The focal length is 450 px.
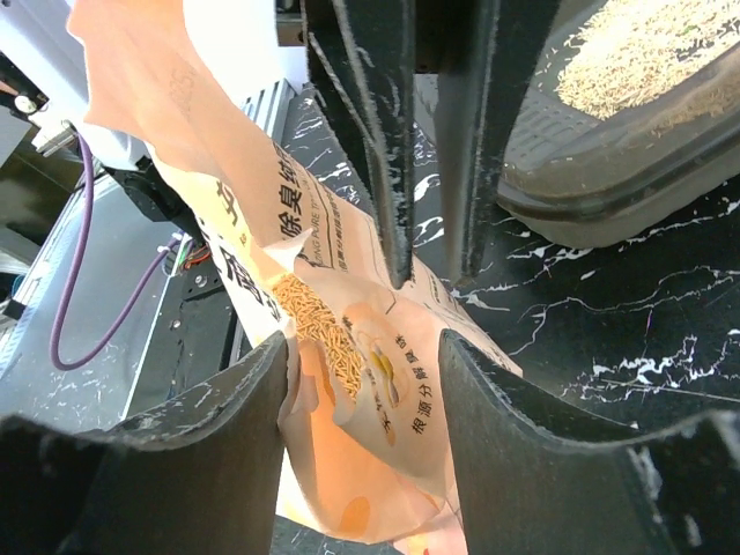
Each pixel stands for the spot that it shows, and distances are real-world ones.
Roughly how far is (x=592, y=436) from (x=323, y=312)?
8.9cm

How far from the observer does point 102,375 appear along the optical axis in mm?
529

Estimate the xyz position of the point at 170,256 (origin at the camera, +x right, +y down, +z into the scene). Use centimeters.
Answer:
(-27.0, -3.5, 59.7)

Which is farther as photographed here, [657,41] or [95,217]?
[95,217]

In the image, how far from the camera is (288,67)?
715 millimetres

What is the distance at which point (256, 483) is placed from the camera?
0.096 metres

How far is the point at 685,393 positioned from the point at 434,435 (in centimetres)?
17.2

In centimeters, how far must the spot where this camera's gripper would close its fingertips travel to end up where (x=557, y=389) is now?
17.6

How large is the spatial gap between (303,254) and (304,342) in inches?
1.08

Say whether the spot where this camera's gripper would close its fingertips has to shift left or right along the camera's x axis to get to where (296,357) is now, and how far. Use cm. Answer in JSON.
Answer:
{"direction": "left", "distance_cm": 2.1}

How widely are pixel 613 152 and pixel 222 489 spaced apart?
245mm

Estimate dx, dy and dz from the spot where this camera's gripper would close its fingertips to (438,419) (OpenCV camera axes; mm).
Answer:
(24, 28, 7)

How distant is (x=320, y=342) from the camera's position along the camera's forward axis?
0.135 meters

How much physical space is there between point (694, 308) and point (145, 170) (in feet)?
1.500

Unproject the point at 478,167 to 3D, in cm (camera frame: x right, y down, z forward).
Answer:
(2.7, -3.0, 11.7)

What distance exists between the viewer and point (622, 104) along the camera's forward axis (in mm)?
345

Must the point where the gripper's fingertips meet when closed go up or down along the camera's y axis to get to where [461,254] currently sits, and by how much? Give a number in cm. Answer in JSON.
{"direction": "up", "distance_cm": 2.7}

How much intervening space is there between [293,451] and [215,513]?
5.3cm

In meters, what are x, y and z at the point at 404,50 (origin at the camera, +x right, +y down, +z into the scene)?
(0.007, -0.053, 0.103)

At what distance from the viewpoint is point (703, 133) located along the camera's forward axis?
0.228m

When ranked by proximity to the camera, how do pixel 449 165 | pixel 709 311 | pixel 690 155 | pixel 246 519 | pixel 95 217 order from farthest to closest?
1. pixel 95 217
2. pixel 709 311
3. pixel 690 155
4. pixel 449 165
5. pixel 246 519

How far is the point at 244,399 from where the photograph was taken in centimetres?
8.9

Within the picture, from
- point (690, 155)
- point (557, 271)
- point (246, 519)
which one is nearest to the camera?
point (246, 519)

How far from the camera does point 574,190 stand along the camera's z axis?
251mm

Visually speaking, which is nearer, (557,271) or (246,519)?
(246,519)

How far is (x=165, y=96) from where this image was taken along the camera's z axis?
0.138m

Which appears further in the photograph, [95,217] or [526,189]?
[95,217]
